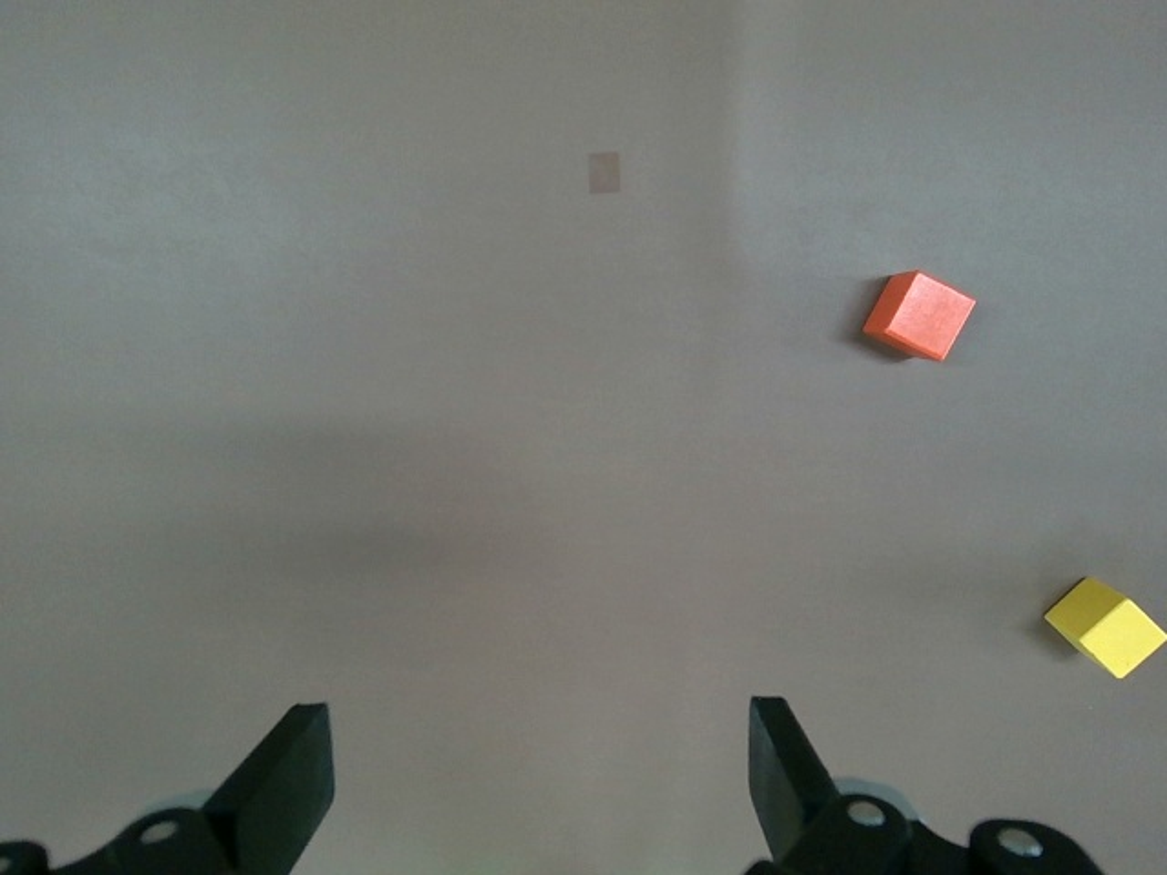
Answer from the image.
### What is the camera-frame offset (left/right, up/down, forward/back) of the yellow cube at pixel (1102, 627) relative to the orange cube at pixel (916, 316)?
163 mm to the right, then 234 mm down, then 38 mm forward

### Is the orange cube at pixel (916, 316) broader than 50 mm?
yes

